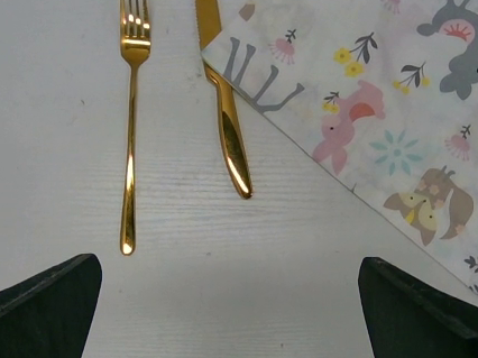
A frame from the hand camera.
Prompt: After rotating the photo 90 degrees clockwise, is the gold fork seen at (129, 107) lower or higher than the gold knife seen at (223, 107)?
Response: higher

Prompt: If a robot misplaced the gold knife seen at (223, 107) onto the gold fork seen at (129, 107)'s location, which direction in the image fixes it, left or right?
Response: right

